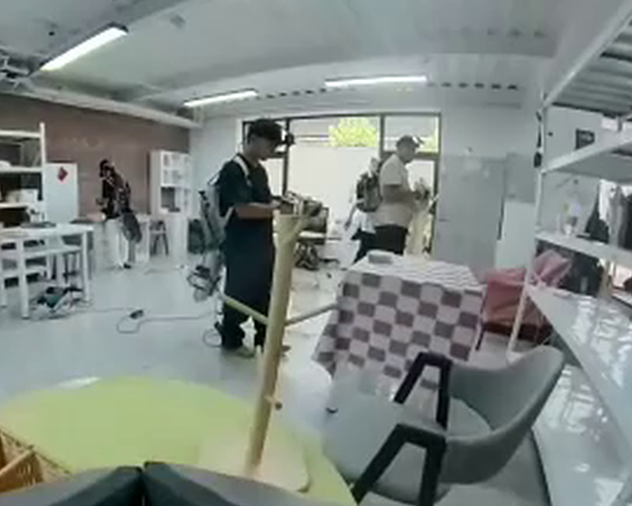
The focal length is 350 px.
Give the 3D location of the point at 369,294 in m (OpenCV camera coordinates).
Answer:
(0.250, 0.190, 1.736)

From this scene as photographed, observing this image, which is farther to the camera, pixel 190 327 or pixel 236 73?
pixel 236 73

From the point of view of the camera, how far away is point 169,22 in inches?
120.12

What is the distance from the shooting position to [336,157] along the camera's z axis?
5.784m

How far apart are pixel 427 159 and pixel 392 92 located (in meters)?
1.073

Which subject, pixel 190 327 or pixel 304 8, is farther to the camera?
pixel 304 8

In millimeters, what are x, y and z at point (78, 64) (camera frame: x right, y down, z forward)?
(-2678, -2499, 3464)

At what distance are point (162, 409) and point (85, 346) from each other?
2078 millimetres

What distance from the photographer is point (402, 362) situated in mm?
1722

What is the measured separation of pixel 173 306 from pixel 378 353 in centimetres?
213.8

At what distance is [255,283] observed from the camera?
2.208 meters

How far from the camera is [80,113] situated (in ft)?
13.376

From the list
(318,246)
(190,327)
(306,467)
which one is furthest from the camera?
(318,246)

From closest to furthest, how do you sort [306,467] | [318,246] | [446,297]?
[306,467] → [446,297] → [318,246]

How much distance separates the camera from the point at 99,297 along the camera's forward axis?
3.089 meters

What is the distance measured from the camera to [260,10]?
10.251ft

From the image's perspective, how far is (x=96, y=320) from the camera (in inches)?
100.22

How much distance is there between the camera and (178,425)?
49.4 centimetres

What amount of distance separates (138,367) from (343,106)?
4.917 metres

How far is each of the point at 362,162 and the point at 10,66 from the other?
496.6 centimetres

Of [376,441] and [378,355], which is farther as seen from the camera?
[378,355]

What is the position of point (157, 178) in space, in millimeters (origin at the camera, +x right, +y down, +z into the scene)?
(-2338, -1213, 5052)

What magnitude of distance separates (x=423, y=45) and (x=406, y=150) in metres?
1.302
